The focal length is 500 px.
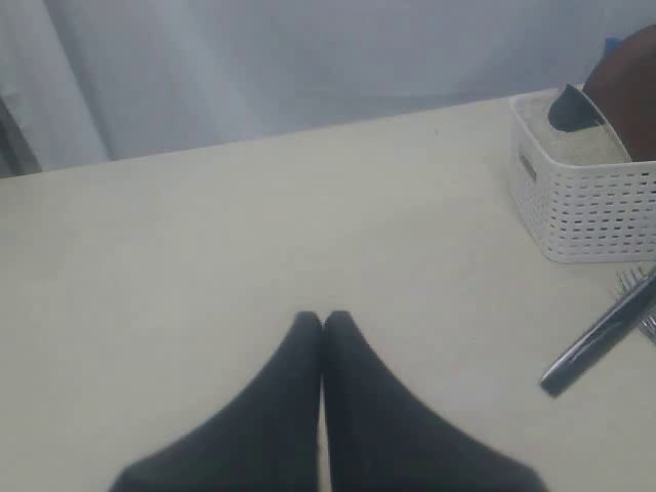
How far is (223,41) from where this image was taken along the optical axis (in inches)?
25.50

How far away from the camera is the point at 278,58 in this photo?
2.199 ft

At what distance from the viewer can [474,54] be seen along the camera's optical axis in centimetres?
70.7

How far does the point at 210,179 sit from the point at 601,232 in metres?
0.393

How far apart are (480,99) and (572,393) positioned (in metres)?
0.533

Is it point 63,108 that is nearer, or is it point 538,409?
point 538,409

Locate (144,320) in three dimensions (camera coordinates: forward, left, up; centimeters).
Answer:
(39.5, 14.2, -7.6)

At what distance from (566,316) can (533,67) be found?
0.494 m

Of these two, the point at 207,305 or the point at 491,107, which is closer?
the point at 207,305

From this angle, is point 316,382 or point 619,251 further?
point 619,251

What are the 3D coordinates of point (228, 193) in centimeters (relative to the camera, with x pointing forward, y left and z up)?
(54.4, 10.6, 3.2)

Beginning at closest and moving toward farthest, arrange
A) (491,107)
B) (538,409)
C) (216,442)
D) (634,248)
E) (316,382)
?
(216,442) → (316,382) → (538,409) → (634,248) → (491,107)

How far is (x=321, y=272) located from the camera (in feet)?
1.374

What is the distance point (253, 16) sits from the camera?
0.636m

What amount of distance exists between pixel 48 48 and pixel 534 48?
2.102 ft

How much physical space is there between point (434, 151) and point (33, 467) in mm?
462

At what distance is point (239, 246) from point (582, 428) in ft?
0.980

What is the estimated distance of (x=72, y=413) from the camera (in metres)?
0.329

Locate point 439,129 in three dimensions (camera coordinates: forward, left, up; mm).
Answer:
(620, -139, 115)

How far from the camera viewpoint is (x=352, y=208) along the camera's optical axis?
19.43 inches

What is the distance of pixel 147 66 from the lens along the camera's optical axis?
652 mm

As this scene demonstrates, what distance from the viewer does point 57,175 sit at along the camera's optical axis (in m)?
0.624

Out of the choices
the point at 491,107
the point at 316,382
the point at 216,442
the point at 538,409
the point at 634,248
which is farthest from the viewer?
the point at 491,107
